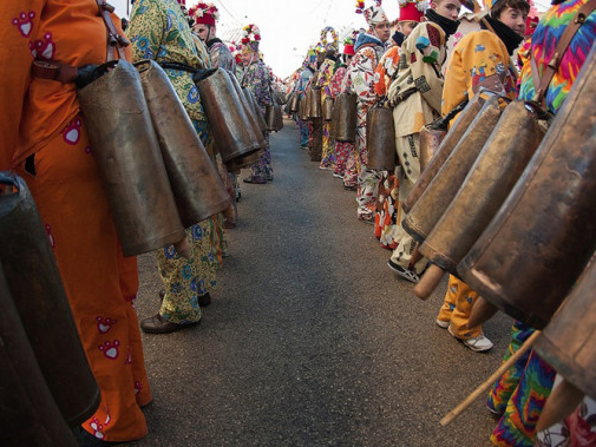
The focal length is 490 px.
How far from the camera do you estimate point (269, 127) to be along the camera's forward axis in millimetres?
9862

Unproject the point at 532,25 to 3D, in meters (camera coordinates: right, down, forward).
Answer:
(1.47, -1.25, 3.06)

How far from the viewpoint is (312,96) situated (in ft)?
35.9

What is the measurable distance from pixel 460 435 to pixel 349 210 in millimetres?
4763

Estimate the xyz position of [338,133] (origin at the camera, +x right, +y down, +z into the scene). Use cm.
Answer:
(54, -120, 651)

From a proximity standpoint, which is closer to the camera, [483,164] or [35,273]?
[35,273]

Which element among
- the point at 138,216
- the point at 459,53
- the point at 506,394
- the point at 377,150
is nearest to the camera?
the point at 138,216

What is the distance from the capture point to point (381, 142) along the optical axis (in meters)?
4.03

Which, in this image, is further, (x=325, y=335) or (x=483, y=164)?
(x=325, y=335)

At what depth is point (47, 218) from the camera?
1716mm

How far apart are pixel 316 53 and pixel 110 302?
12.9 metres

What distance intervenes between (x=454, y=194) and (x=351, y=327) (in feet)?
6.87

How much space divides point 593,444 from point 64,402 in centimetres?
135

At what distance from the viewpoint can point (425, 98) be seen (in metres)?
3.79

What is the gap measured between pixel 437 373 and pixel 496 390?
18.1 inches

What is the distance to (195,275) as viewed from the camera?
315 cm

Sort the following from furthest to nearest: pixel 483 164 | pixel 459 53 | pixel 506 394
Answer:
pixel 459 53 > pixel 506 394 > pixel 483 164

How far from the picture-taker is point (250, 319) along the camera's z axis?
10.9 feet

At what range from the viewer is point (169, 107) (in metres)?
1.70

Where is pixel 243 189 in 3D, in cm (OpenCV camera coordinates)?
(-90, -57, 807)

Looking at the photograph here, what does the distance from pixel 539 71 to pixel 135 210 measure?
1497 mm

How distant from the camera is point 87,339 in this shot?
6.26 feet
